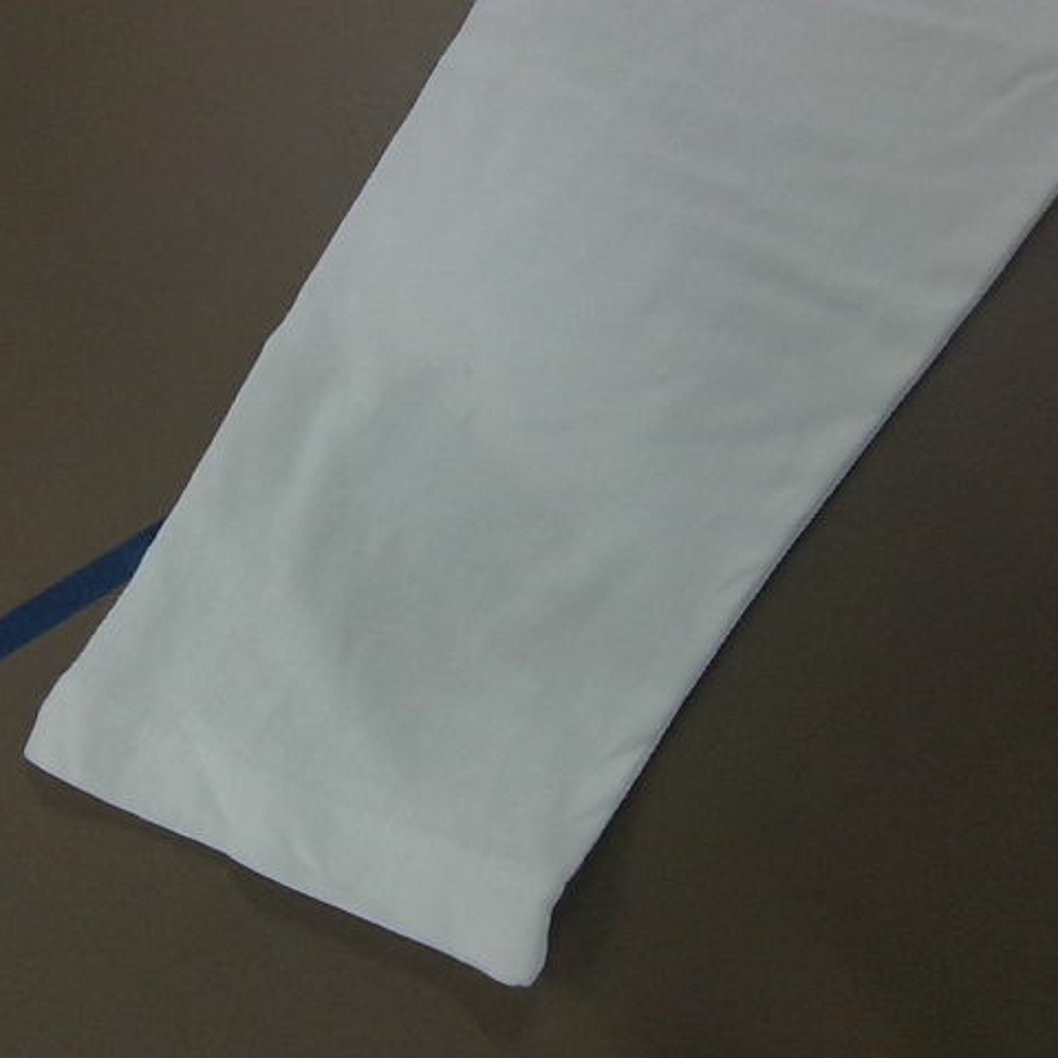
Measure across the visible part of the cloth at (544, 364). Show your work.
Physical size ≈ 15.1 cm
Endpoints: (340, 228), (797, 533)
Size in the image = √((797 − 340)² + (533 − 228)²) = 549 px
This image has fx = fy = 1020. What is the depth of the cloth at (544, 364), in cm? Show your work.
Distance = focal length × physical size ÷ size in the image = 1020 × 15.1 ÷ 549 = 28.1 cm
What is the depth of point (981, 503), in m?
0.257
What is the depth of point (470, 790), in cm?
23.8
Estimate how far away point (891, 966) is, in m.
0.220
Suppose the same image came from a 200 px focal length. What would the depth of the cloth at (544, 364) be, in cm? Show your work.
Distance = focal length × physical size ÷ size in the image = 200 × 15.1 ÷ 549 = 5.5 cm
